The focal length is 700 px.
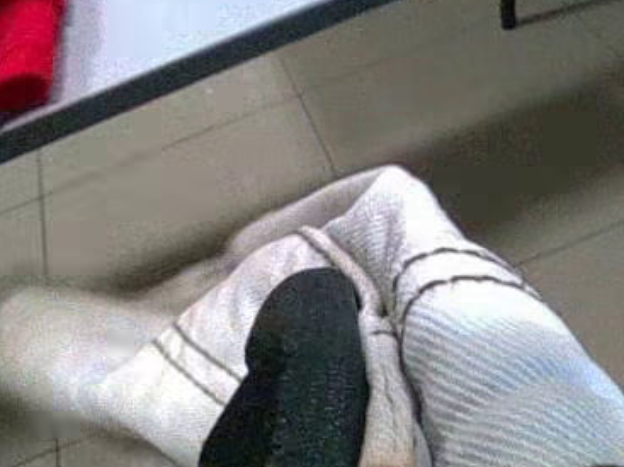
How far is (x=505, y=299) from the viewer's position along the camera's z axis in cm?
7.2

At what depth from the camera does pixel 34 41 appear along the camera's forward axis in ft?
1.01

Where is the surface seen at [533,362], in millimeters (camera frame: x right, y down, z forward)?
(21, 12, 64)

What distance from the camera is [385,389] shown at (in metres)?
0.07

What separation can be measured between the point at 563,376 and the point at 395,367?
17mm

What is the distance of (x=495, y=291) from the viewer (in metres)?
0.07

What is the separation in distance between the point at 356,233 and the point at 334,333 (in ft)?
0.12

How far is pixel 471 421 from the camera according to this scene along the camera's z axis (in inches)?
2.40

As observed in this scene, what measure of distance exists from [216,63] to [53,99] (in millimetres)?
73

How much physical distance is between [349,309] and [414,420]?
0.70 inches

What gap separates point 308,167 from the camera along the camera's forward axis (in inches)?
49.97

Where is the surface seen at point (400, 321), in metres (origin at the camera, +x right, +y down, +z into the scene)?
(0.010, 0.010, 0.076)

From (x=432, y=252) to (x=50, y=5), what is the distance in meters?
0.30

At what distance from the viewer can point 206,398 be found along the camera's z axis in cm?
11.0

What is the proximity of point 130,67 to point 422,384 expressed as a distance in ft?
0.92

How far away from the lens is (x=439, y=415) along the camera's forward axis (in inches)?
2.52

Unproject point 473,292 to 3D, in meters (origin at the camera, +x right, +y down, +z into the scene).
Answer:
(0.017, 0.006, 0.074)

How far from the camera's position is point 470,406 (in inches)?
2.45
